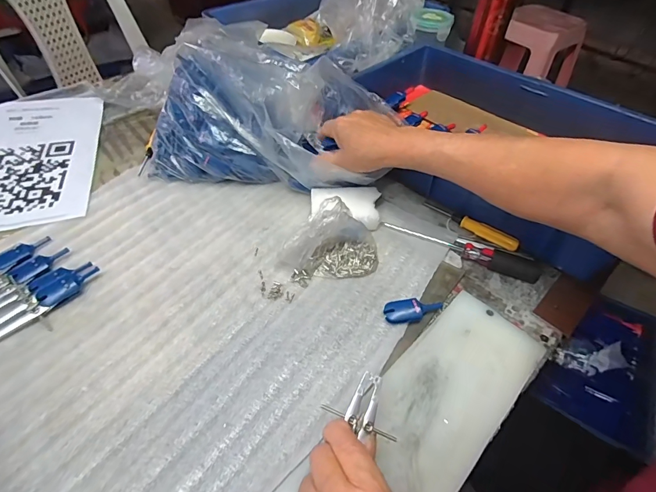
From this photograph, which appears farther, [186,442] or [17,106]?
[17,106]

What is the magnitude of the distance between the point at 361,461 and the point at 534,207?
0.243 m

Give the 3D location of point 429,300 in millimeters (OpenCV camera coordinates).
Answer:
(107, 57, 393)

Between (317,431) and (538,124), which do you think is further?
(538,124)

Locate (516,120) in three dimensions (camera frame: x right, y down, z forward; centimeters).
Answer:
(31.6, -21.1, 62.7)

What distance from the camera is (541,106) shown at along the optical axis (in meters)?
0.585

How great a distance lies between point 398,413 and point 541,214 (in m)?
0.206

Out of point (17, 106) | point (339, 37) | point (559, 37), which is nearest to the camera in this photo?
point (17, 106)

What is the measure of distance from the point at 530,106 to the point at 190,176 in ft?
1.748

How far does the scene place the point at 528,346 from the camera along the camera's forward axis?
1.159ft

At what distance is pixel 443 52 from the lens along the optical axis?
652 mm

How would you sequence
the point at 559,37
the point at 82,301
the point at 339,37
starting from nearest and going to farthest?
1. the point at 82,301
2. the point at 339,37
3. the point at 559,37

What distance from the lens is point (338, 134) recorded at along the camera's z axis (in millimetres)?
422

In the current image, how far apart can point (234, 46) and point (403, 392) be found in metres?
0.466

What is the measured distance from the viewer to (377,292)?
0.393m

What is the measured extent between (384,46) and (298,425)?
2.010 ft

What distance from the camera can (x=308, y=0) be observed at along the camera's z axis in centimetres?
87.0

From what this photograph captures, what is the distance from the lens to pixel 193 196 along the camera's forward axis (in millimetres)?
488

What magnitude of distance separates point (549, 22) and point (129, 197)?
74.61 inches

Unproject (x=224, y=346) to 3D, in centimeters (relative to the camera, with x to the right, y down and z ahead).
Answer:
(-9.7, 9.4, 34.9)

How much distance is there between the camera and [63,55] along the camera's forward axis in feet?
3.283

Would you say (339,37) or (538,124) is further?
(339,37)

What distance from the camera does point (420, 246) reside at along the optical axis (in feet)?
1.425
